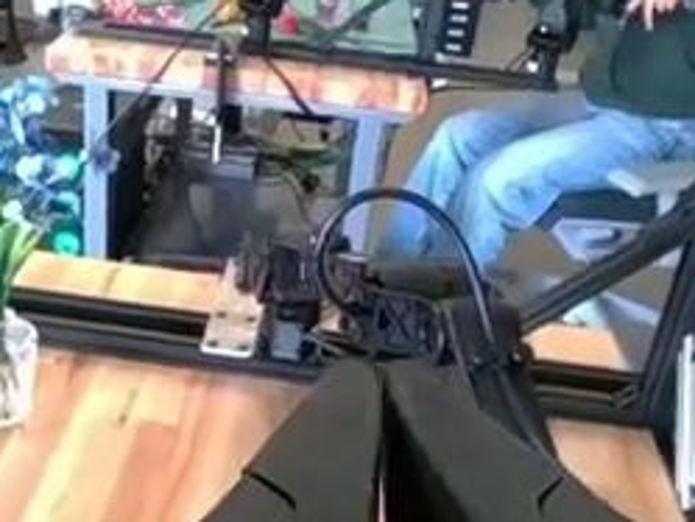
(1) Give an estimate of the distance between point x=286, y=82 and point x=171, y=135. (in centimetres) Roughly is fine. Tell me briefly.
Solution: Straight-line distance, point x=286, y=82 to point x=171, y=135: 132 centimetres.
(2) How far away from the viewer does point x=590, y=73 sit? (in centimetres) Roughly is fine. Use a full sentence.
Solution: The camera sees point x=590, y=73 at a depth of 212 centimetres.
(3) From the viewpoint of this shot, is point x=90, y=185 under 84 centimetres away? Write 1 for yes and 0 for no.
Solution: 0
